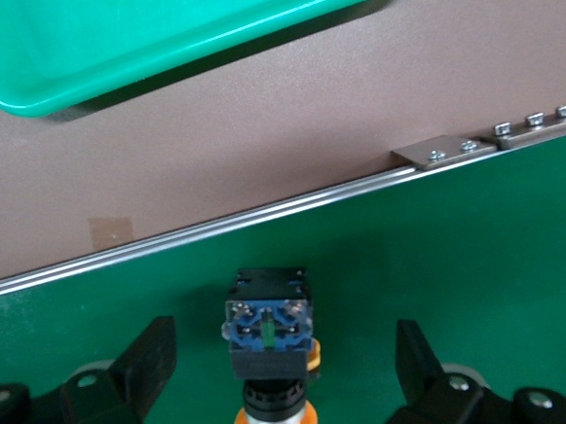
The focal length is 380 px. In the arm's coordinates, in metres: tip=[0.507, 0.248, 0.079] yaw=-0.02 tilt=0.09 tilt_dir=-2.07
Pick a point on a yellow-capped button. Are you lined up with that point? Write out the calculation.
Yellow-capped button: at (271, 330)
Going straight down, the gripper lands at: (289, 329)
Gap right in the picture ≈ -0.005 m
Gap up in the picture ≈ 0.009 m
Picture right, in the arm's axes = (cos(yaw), sin(yaw)) = (cos(-0.02), sin(-0.02)) = (1.000, -0.020)
Picture up, in the arm's axes = (-sin(yaw), cos(yaw)) = (0.020, 1.000)
Move = gap right × picture right + gap up × picture up = -0.005 × (1.000, -0.020) + 0.009 × (0.020, 1.000) = (-0.005, 0.009) m
Goal = tip + move = (0.507, 0.248) + (-0.005, 0.009) = (0.502, 0.257) m
Length of the move = √((-0.005)² + 0.009²) = 0.010 m
Lined up (within 0.02 m)? 0.010 < 0.02, so yes
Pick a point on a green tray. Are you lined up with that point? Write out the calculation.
Green tray: at (195, 16)
Going straight down, the gripper lands at: (289, 329)
Gap right in the picture ≈ -0.058 m
Gap up in the picture ≈ 0.149 m
Picture right, in the arm's axes = (cos(yaw), sin(yaw)) = (cos(-0.02), sin(-0.02)) = (1.000, -0.020)
Picture up, in the arm's axes = (-sin(yaw), cos(yaw)) = (0.020, 1.000)
Move = gap right × picture right + gap up × picture up = -0.058 × (1.000, -0.020) + 0.149 × (0.020, 1.000) = (-0.055, 0.150) m
Goal = tip + move = (0.507, 0.248) + (-0.055, 0.150) = (0.452, 0.398) m
Length of the move = √((-0.055)² + 0.150²) = 0.160 m
Lined up (within 0.02 m)? 0.160 ≥ 0.02, so no
